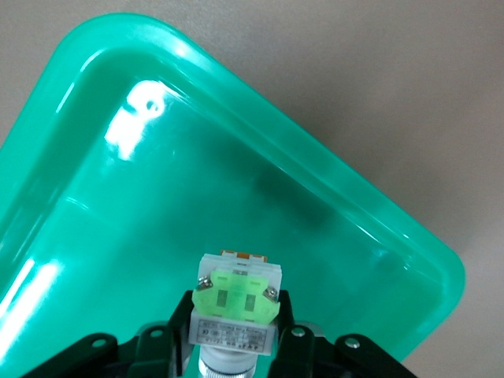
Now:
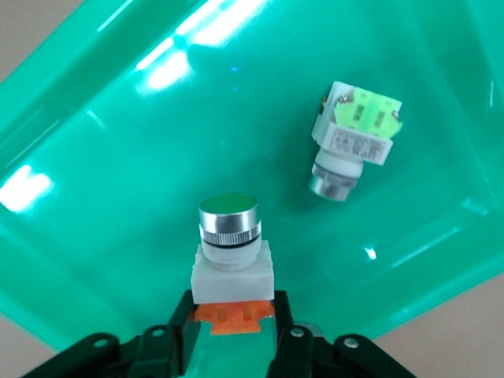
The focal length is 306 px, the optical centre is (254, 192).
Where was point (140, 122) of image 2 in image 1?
[54, 304]
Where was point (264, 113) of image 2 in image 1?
[161, 262]
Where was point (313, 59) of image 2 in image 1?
[185, 208]
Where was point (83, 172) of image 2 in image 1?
[19, 358]
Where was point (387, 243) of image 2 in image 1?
[325, 325]
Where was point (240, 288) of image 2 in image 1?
out of view
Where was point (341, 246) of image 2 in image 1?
hidden
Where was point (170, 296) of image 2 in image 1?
out of view
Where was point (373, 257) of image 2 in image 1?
hidden
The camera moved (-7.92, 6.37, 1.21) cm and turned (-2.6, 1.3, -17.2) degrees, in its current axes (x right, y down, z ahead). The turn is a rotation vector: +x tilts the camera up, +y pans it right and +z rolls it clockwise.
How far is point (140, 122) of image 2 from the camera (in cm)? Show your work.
Same point in image 1: (54, 304)
Lens distortion: small
With the camera's turn undone = (54, 304) rotated by (2.6, -1.3, 17.2) degrees = (24, 225)
Disparity in x = 24 - 140 = -116 px
Pixels from centre = 24 - 254 = -230 px
Depth = (focal length * move right - pixels from centre * move ahead) / disparity = (306 * (-7.92) - (-230) * 1.21) / (-116) = (-2423.52 - (-278.3)) / (-116) = -2145.22 / (-116) = 18.5 cm
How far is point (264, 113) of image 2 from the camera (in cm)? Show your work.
Same point in image 1: (161, 262)
Lens distortion: small
With the camera's turn undone = (161, 262) rotated by (2.6, -1.3, 17.2) degrees = (140, 217)
Disparity in x = 140 - 264 = -124 px
Pixels from centre = 140 - 254 = -114 px
Depth = (focal length * move right - pixels from centre * move ahead) / disparity = (306 * (-7.92) - (-114) * 1.21) / (-124) = (-2423.52 - (-137.94)) / (-124) = -2285.58 / (-124) = 18.4 cm
